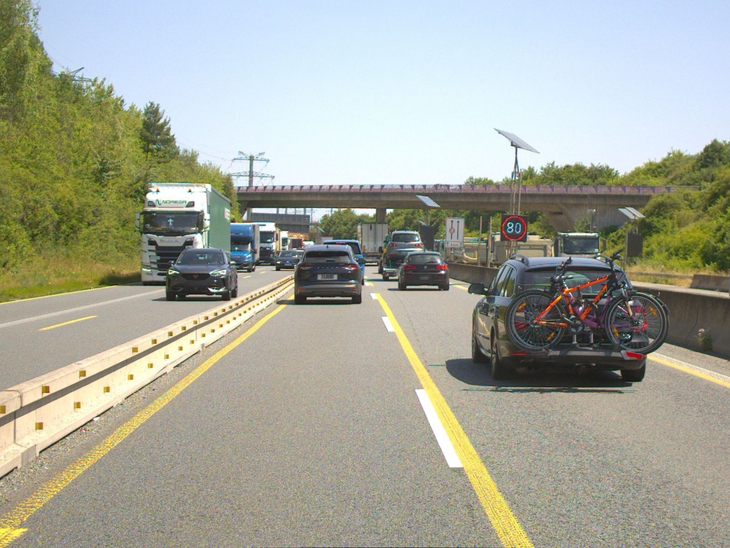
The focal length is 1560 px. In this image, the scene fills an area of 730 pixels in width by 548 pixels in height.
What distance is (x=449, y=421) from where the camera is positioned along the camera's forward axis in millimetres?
13604

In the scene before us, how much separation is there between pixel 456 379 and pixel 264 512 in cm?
930

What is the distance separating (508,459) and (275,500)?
7.80 feet

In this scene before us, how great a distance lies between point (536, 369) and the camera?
17.0 metres

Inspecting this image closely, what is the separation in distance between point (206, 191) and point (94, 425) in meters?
51.5

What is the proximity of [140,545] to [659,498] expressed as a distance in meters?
3.35

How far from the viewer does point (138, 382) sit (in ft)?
51.0

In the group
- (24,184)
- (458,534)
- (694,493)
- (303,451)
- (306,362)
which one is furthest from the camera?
(24,184)

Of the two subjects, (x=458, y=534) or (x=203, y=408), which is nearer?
(x=458, y=534)

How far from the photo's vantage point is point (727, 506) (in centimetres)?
939

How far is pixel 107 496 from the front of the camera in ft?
31.0

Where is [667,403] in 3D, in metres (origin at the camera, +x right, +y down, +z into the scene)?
(3.03, 1.28, 15.64)

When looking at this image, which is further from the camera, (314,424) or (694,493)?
(314,424)

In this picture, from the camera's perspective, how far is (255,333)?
27205mm

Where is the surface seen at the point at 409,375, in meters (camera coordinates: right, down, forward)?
(0.53, 1.19, 18.43)

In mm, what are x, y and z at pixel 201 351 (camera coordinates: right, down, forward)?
(-2171, 1021, 20740)

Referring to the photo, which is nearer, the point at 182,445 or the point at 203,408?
the point at 182,445

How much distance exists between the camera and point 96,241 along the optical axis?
7739 cm

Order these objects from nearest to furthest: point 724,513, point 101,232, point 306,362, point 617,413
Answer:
point 724,513 → point 617,413 → point 306,362 → point 101,232

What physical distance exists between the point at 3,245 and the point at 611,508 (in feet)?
158

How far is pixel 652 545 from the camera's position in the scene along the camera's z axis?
26.5 feet

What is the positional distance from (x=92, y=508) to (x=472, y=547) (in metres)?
2.42

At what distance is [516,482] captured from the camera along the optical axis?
10156 millimetres
